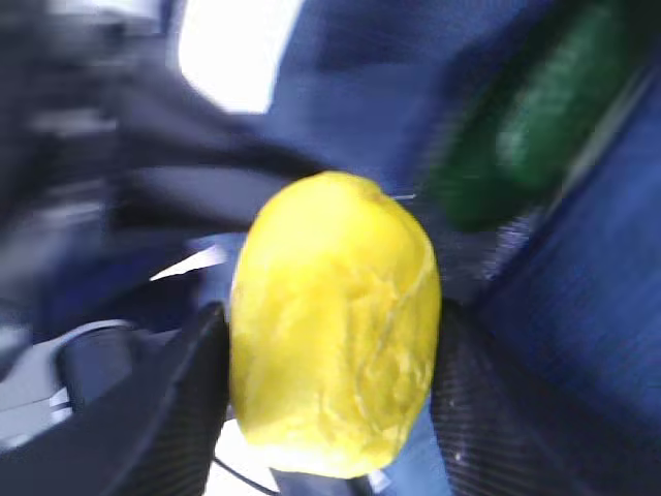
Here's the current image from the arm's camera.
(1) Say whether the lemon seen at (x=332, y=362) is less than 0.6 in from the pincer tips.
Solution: nope
